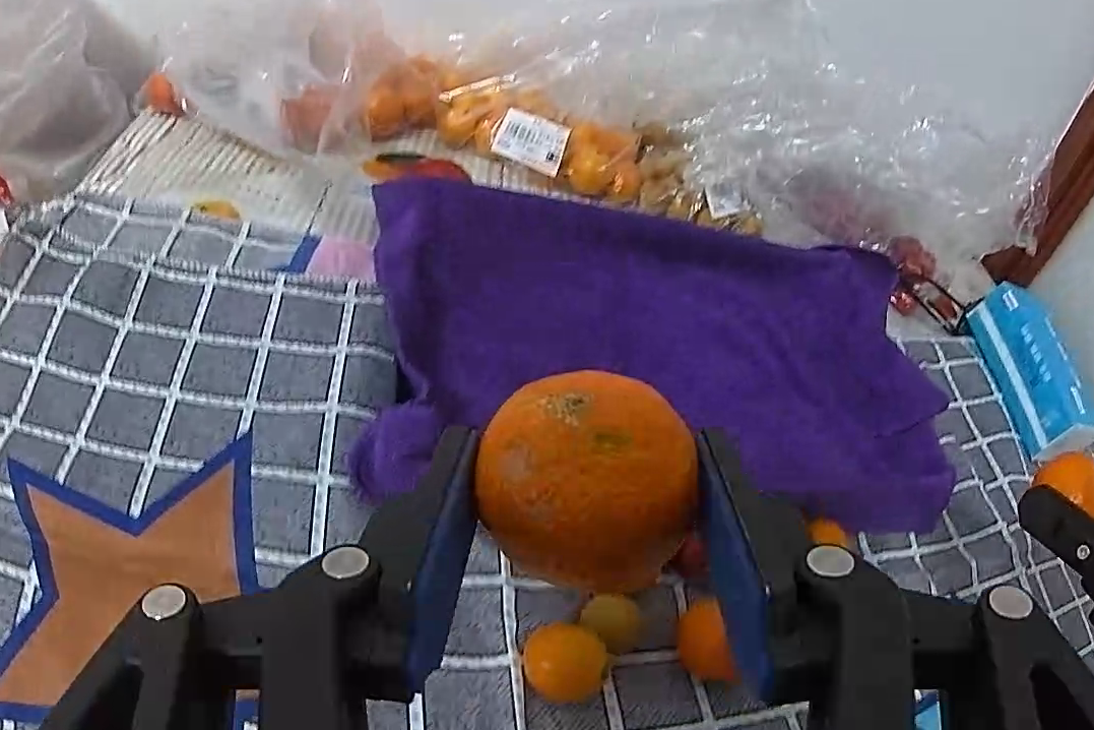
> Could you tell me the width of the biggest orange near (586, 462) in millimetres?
38 millimetres
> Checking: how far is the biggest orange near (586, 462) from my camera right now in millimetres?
96 millimetres
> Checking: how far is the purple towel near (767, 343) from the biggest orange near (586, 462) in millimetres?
342 millimetres
